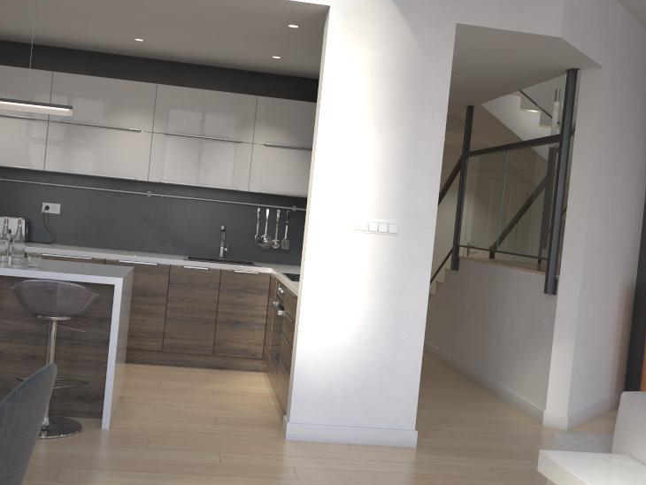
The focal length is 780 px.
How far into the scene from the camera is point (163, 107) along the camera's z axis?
6.36 meters

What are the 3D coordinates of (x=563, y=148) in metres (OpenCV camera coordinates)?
(1.68, -0.66, 5.54)

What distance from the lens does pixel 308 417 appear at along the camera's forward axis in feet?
14.9

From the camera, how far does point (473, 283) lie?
23.4 feet

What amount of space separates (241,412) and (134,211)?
240cm

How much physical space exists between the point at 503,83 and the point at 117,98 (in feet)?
10.2

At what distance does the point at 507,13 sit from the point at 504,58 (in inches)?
31.1

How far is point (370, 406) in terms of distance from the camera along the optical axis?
4608mm

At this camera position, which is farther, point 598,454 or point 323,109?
point 323,109

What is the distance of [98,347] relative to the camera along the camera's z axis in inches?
179

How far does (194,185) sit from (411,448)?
2.92 metres

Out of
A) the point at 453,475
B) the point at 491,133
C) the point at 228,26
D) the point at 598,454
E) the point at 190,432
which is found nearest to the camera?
the point at 598,454

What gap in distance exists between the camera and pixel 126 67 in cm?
661

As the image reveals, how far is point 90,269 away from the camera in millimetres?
4658

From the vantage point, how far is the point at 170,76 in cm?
667

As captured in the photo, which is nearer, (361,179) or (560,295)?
(361,179)

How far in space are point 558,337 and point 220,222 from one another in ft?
9.70

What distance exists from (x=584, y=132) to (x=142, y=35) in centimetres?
325

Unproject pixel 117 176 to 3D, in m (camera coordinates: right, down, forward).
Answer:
(-1.67, -0.54, 6.33)

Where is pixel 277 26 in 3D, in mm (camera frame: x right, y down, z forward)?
(-296, -1402, 5063)

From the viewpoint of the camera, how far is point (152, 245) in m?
6.71

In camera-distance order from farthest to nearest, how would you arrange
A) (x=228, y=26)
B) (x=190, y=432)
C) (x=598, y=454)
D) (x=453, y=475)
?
1. (x=228, y=26)
2. (x=190, y=432)
3. (x=453, y=475)
4. (x=598, y=454)

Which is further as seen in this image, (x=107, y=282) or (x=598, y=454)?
(x=107, y=282)
